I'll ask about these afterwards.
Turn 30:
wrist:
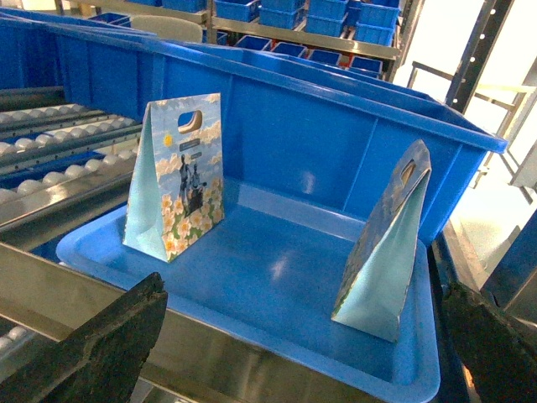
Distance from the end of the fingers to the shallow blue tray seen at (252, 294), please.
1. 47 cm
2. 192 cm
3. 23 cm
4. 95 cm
3
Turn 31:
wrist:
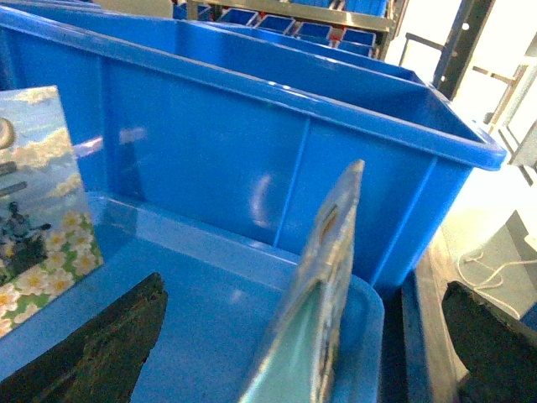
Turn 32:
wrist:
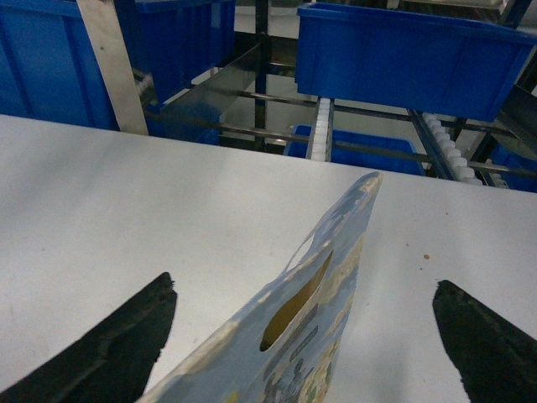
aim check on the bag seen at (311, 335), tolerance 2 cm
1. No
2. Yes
1
